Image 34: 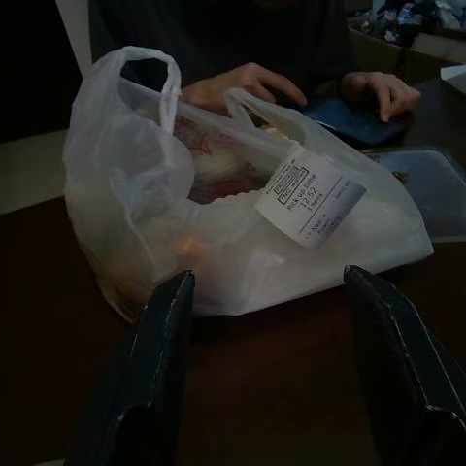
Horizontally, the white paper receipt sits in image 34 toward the right.
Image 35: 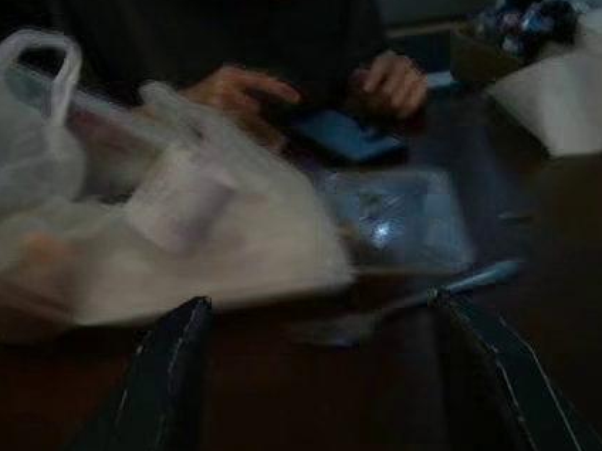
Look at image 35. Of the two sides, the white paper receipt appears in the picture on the left.
